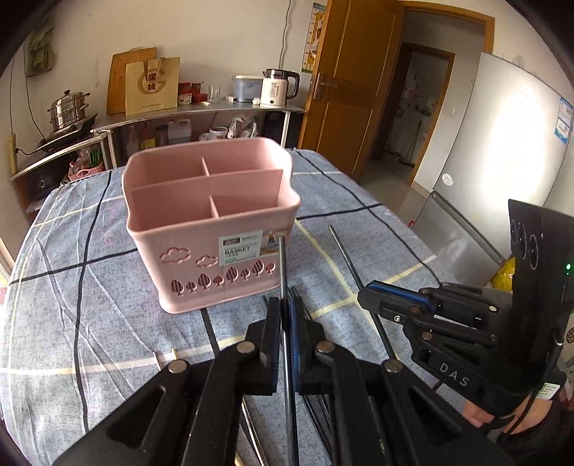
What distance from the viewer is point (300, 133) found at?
4.174 feet

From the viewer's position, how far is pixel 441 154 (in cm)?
198.1

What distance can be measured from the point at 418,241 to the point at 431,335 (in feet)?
1.02

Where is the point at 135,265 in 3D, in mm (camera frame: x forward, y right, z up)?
(232, -187, -23)

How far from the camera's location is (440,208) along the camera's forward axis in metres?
0.80

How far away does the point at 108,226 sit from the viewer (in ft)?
0.88

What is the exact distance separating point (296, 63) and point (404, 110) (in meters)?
2.37

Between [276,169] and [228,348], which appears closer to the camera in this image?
[228,348]

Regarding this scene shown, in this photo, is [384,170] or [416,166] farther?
[384,170]

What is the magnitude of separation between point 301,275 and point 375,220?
0.665 ft

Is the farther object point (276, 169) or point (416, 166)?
point (416, 166)

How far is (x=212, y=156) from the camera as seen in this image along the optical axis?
20.6cm

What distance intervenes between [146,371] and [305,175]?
455 millimetres

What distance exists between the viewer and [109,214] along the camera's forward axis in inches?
11.27

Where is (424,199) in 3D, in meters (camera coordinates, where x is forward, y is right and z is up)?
(2.307, 1.753, 0.583)

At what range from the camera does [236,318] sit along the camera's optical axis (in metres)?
0.21

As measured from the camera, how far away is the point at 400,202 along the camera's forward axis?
6.778 ft

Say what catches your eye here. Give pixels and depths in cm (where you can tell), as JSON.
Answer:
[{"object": "thin chopstick", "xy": [282, 265]}, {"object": "pink basket", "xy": [201, 229], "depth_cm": 15.4}]
